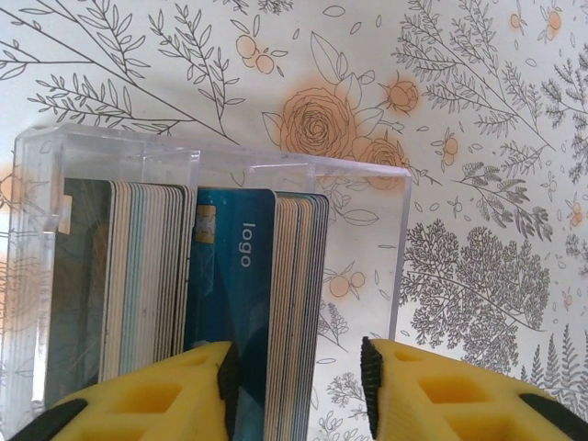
am i right that the spot at (163, 378) is further from camera than the spot at (310, 81)
Yes or no?
Answer:
no
For my depth test, please say which of the spot at (252, 21) and the spot at (386, 162) is the farther object.
Answer:
The spot at (386, 162) is more distant.
The spot at (163, 378) to the spot at (392, 337), how far?
Answer:
15.7 cm or so.
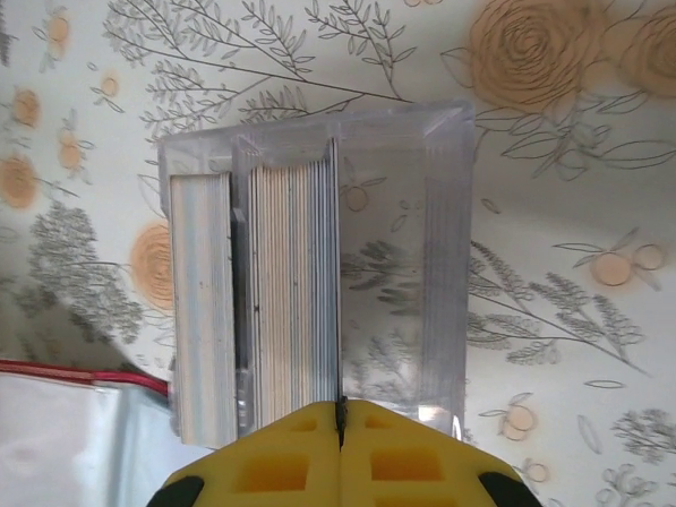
am i right that the spot at (191, 89) is further from camera than the spot at (520, 35)
Yes or no?
Answer:
yes
For my depth test, please say which of the spot at (228, 371) and the spot at (578, 444) is the farther object.
Answer:
The spot at (578, 444) is more distant.
The spot at (228, 371) to the spot at (191, 89), how far?
Answer:
12.5 cm or so.
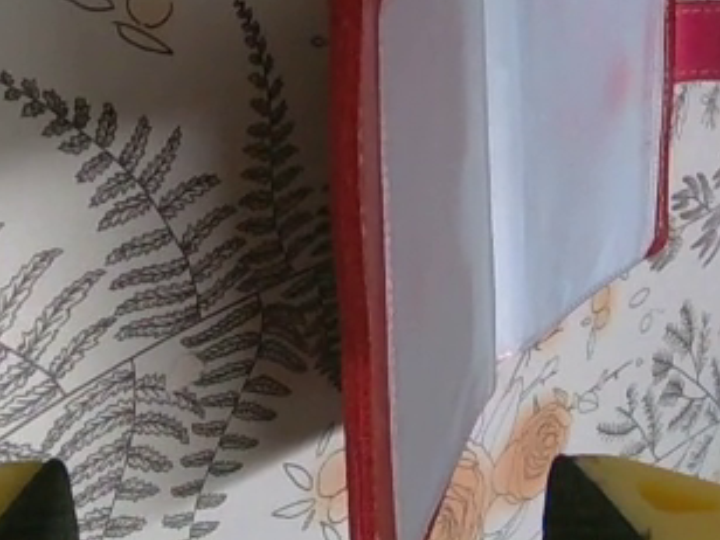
am i right that the spot at (543, 50) is further from camera than the spot at (625, 407)
Yes or no?
Answer:
no
For my depth test, please say which of the spot at (1, 136) and the spot at (585, 368) is the farther object.
Answer:
The spot at (585, 368) is more distant.
The spot at (585, 368) to the spot at (543, 50), how far?
Answer:
10.2 cm or so.
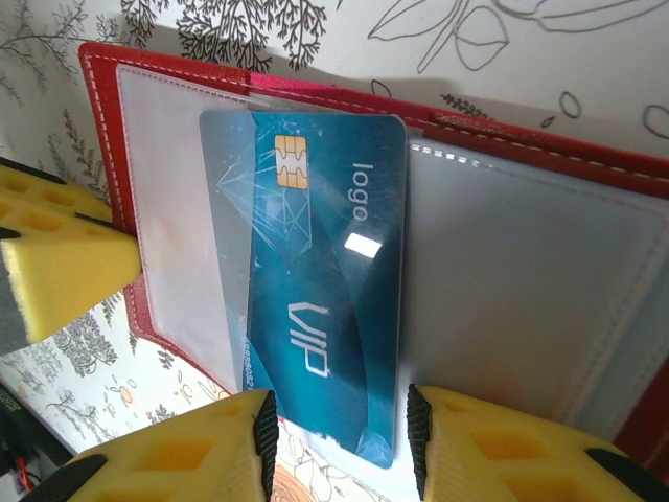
am i right that the spot at (431, 16) is further from camera than the spot at (347, 434)
Yes or no?
Answer:
no
For my depth test, please say which of the spot at (293, 333) and the spot at (642, 290) is the farther object.
Answer:
The spot at (293, 333) is more distant.
The spot at (398, 114) to the spot at (10, 199), how far?
Answer:
11.8 cm or so.
